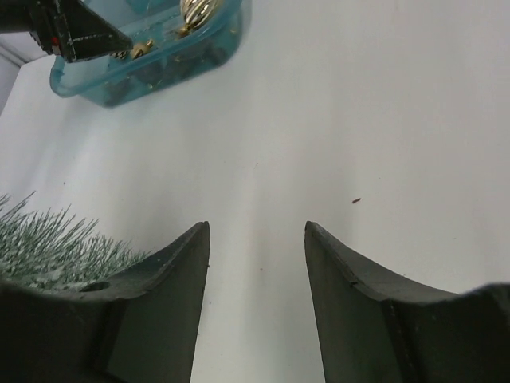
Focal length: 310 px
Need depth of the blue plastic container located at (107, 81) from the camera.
It's about 0.477 m away.
